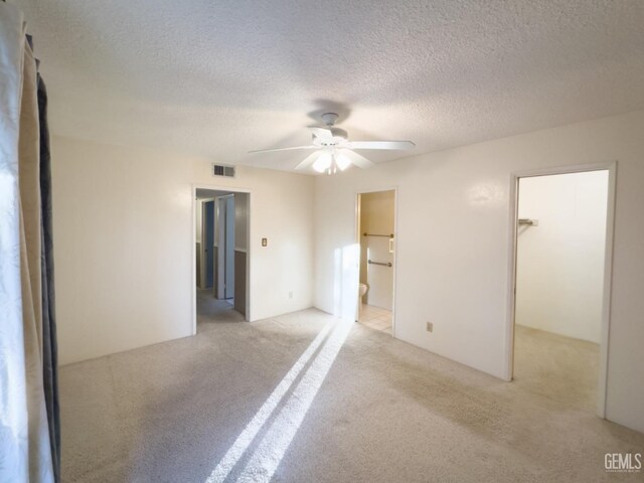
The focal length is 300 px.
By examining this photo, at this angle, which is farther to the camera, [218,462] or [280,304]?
[280,304]

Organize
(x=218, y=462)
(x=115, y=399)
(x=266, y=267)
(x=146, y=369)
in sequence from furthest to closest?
1. (x=266, y=267)
2. (x=146, y=369)
3. (x=115, y=399)
4. (x=218, y=462)

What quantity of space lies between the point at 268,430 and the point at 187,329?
7.37 ft

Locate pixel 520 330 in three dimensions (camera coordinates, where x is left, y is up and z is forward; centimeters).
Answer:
(-284, -127, 427)

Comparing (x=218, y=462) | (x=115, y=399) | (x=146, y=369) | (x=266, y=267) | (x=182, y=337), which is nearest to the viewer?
(x=218, y=462)

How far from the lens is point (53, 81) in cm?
189

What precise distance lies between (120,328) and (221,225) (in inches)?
109

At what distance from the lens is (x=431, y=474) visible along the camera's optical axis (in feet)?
5.83

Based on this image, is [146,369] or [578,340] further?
[578,340]

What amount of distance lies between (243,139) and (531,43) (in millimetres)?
2430

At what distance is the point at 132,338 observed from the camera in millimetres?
3492

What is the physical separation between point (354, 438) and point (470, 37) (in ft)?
8.10

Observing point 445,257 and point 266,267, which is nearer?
point 445,257

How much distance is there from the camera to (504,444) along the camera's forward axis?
202 cm

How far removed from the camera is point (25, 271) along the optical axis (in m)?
1.00

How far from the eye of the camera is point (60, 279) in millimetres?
3047

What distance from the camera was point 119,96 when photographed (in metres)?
2.10

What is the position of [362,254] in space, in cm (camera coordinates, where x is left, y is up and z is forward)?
(-78, -24, 569)

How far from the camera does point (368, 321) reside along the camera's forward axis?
4602 millimetres

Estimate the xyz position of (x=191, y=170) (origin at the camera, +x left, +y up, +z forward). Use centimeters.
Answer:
(167, 91, 384)

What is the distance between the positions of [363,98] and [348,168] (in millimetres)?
2328

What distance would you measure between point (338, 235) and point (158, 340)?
2.80m

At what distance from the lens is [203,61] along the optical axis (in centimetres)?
165
